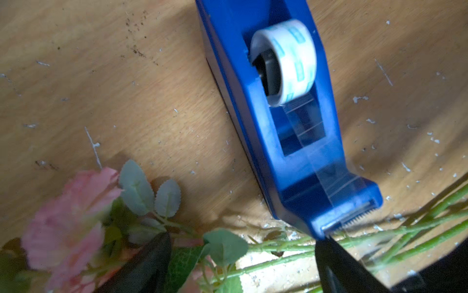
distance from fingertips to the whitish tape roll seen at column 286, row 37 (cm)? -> 10.3 centimetres
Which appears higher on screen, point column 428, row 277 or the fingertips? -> the fingertips
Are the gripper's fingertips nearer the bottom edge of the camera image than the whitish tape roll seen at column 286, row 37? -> yes
